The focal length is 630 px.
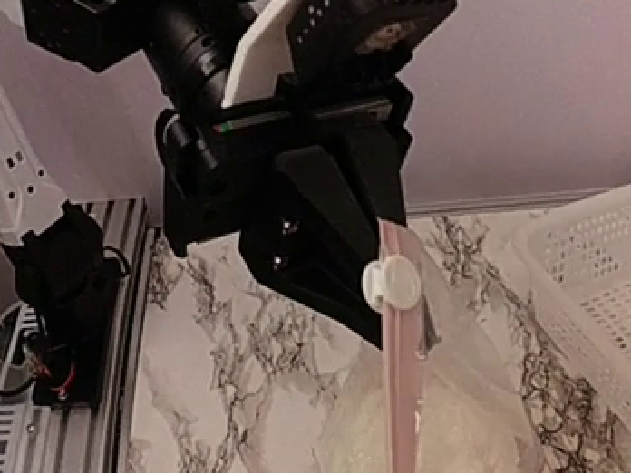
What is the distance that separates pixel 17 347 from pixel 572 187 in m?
0.75

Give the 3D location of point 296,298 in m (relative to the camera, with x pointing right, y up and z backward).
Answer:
(-0.007, -0.023, -0.236)

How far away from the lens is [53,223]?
0.52m

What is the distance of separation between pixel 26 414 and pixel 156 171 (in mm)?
356

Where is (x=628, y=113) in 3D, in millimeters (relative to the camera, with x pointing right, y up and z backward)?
(428, 170, -773)

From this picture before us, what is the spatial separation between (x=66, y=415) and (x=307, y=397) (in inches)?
9.14

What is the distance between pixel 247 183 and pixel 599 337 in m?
0.37

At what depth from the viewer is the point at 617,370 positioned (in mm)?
440

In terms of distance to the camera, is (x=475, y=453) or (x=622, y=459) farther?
(x=622, y=459)

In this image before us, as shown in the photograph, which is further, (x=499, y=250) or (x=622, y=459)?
(x=499, y=250)

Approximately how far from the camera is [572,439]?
1.653 ft

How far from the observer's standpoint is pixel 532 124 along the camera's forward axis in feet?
2.54

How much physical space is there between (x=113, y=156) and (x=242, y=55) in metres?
0.62

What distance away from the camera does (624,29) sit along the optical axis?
27.42 inches

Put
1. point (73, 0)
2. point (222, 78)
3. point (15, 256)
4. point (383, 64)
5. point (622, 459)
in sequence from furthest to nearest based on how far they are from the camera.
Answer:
point (15, 256), point (622, 459), point (73, 0), point (222, 78), point (383, 64)

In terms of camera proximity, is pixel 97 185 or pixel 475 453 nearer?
pixel 475 453

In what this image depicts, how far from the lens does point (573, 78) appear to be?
0.74 metres

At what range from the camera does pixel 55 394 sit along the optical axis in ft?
1.81

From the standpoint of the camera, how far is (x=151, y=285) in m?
0.68

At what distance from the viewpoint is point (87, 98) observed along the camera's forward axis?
2.358 feet

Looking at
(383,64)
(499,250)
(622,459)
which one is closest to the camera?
(383,64)

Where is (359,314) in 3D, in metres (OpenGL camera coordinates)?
(0.015, -0.027, -0.218)
